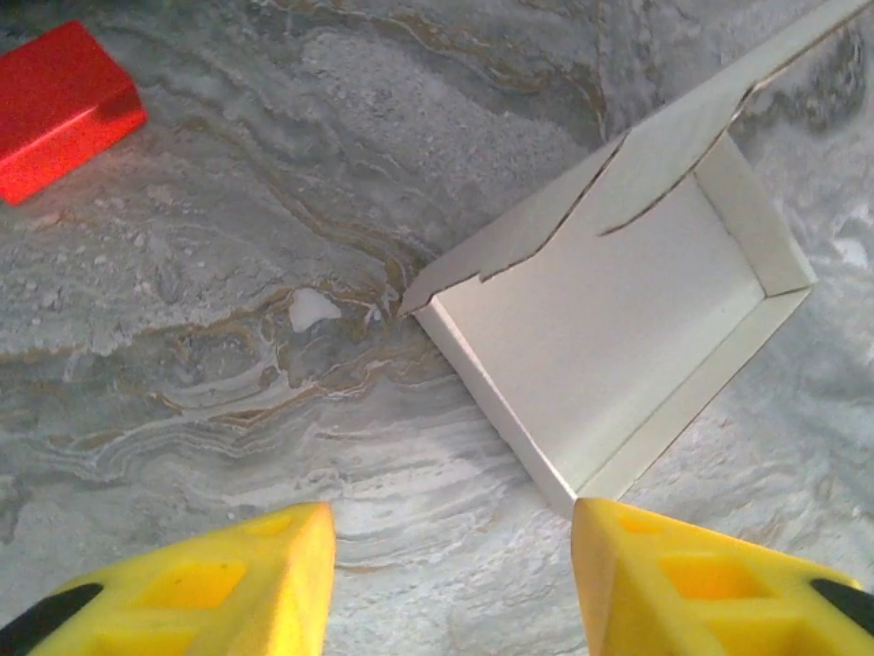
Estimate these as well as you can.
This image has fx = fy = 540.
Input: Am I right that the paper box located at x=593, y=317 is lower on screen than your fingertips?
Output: No.
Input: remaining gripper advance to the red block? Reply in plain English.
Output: 12.8 cm more.
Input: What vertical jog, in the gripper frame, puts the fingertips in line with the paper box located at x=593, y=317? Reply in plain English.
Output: It's 4.5 cm down in the gripper's frame.
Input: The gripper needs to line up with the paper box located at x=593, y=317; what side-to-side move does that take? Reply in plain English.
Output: About 7.5 cm to the right, I think.
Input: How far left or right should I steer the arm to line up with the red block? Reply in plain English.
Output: About 13.1 cm to the left, I think.
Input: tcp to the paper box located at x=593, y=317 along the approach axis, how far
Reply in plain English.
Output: Still 19.0 cm.
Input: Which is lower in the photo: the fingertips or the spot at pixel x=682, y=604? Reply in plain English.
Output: In the photo, the spot at pixel x=682, y=604 appears lower than the fingertips.
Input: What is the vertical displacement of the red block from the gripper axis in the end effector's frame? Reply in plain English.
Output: It's 6.3 cm up.
